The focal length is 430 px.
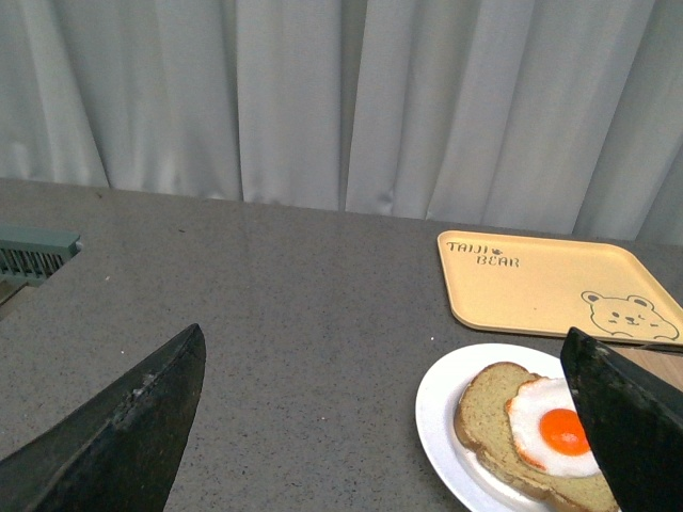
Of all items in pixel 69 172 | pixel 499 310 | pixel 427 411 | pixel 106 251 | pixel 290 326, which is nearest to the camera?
pixel 427 411

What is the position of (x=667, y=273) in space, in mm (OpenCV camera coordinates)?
(501, 17, 647)

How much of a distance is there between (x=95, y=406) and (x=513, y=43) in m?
0.645

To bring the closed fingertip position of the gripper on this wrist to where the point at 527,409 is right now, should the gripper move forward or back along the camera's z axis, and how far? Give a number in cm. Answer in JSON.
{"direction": "forward", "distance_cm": 24.8}

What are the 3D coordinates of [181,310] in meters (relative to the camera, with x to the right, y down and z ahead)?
(-0.193, 0.059, 0.515)

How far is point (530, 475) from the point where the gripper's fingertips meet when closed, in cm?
30.7

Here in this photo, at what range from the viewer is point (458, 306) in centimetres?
54.4

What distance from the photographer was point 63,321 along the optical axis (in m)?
0.489

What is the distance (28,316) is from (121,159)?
37.5 centimetres

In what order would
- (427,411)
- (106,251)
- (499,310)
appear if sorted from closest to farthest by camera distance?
(427,411)
(499,310)
(106,251)

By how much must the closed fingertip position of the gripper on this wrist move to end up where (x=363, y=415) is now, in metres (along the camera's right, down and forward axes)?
(0.012, 0.124, 0.301)

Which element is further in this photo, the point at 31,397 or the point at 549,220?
the point at 549,220

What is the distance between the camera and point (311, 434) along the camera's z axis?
38.2 cm

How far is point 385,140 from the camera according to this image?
0.668 metres

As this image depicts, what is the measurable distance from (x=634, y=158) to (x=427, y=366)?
0.494 meters

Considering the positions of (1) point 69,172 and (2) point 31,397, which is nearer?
(2) point 31,397

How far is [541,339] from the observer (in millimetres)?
507

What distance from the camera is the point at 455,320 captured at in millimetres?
528

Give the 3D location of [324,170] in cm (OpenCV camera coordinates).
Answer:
(-2.7, -15.5, 71.9)

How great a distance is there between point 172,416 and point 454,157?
2.111ft

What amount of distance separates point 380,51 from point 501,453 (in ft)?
1.714

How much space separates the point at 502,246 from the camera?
0.687 meters

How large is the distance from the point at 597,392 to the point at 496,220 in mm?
682

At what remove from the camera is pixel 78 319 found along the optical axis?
0.494 meters

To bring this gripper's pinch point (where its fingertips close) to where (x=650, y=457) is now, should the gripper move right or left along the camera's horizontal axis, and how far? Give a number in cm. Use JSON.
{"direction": "right", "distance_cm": 4.5}

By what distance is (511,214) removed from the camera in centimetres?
71.7
